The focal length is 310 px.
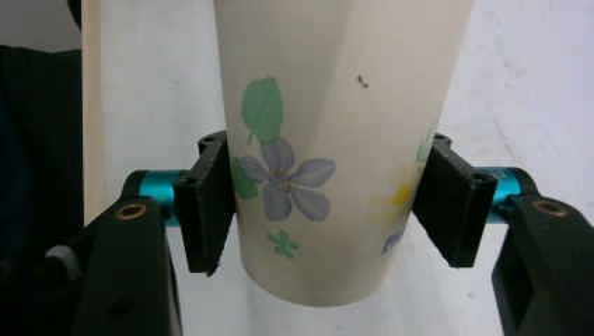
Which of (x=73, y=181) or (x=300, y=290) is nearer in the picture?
(x=300, y=290)

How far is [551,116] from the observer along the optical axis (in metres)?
0.230

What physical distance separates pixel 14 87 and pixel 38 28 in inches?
33.51

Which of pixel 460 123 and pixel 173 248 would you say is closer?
pixel 173 248

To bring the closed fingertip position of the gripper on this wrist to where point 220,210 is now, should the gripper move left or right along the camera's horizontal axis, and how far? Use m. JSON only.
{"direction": "left", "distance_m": 0.031}

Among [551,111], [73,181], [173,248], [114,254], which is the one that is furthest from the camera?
[73,181]

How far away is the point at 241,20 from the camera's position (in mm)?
61

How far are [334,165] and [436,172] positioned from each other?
37 millimetres

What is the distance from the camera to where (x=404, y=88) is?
6.2 cm

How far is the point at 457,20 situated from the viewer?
6.1cm

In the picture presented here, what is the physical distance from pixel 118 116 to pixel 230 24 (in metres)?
0.151

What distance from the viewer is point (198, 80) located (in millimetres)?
198

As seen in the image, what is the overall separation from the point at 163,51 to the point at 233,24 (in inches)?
6.48

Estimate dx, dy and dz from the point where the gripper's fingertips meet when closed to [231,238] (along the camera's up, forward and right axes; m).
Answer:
(-0.033, 0.056, -0.045)

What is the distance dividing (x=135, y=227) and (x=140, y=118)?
14.2 cm

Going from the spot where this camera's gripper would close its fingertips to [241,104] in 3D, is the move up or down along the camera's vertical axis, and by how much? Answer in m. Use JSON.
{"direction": "up", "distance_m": 0.021}

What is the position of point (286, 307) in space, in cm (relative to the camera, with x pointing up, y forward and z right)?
(-7.4, 16.1, -0.5)

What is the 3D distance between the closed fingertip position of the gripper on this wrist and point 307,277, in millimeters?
37

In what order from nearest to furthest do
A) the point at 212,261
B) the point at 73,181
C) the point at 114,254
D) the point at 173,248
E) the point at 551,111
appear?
1. the point at 114,254
2. the point at 212,261
3. the point at 173,248
4. the point at 551,111
5. the point at 73,181

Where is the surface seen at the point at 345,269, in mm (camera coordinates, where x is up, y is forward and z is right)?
(-28, 84, 13)

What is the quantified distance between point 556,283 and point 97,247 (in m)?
0.081

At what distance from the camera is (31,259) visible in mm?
233

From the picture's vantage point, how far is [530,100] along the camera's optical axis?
0.233m

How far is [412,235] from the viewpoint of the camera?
0.183m

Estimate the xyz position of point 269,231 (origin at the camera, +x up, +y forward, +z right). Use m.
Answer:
(-0.018, 0.084, -0.007)

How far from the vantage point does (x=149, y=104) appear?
0.187m

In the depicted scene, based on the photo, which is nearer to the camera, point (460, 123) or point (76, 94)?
point (460, 123)
